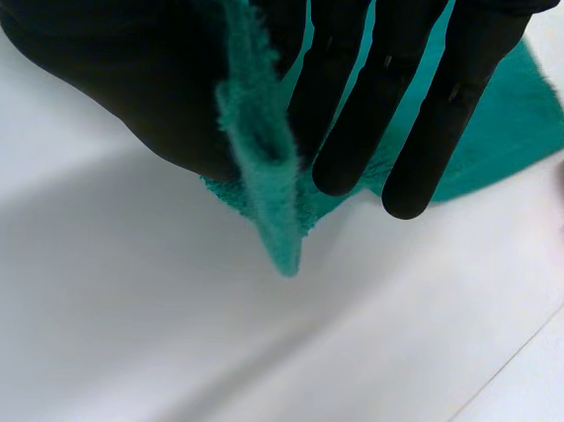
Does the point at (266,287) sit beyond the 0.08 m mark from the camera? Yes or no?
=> Yes
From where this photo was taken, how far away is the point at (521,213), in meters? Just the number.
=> 0.258
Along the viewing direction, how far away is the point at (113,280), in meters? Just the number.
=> 0.162
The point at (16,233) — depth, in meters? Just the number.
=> 0.153
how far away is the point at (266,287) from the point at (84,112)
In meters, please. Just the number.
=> 0.110
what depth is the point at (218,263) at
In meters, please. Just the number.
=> 0.176
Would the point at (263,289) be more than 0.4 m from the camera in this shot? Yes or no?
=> No
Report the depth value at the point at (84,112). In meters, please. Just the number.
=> 0.165
